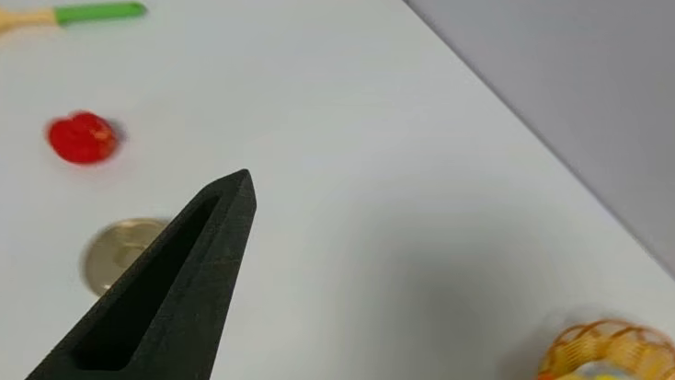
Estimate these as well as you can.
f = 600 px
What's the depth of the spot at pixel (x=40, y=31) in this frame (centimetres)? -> about 61 centimetres
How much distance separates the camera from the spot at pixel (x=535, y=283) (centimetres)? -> about 47 centimetres
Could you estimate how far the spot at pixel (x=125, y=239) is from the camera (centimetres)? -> about 45 centimetres
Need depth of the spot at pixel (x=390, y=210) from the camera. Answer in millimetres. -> about 505 millimetres
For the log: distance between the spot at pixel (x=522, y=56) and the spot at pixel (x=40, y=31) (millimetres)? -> about 452 millimetres
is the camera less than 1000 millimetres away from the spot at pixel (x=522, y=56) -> yep
